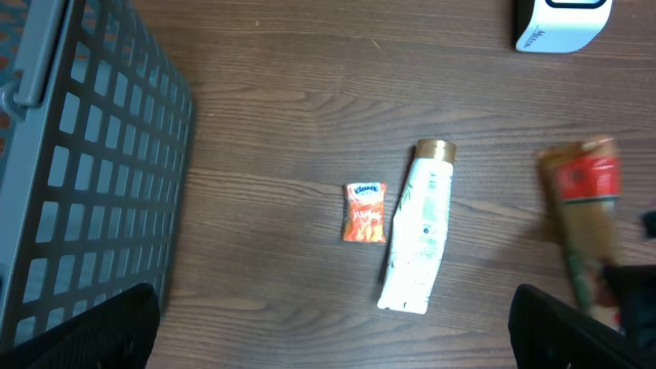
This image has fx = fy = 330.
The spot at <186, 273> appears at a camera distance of 43.7 cm.
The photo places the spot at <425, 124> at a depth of 44.7 cm.
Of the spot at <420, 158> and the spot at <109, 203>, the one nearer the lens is the spot at <109, 203>.
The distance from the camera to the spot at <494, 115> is 44.5 cm.
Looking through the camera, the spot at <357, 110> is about 45.4 cm away.
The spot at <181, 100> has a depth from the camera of 39.9 cm.
